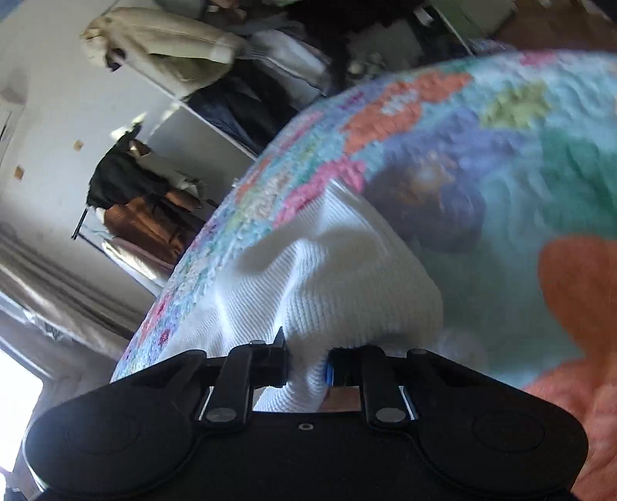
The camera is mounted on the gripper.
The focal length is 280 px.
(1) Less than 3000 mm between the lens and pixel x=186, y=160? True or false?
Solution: true
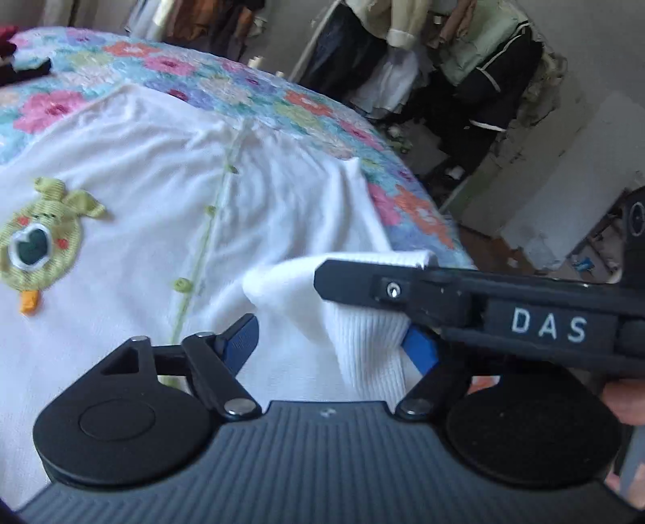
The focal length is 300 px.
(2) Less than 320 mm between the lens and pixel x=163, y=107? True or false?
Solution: false
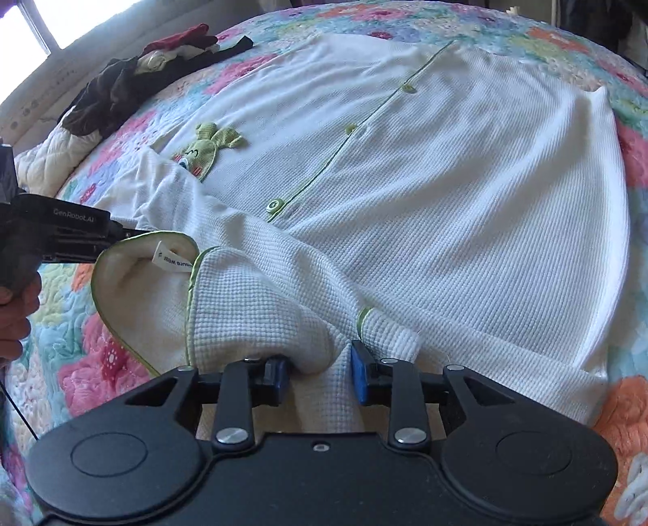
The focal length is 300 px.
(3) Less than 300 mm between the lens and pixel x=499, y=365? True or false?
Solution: true
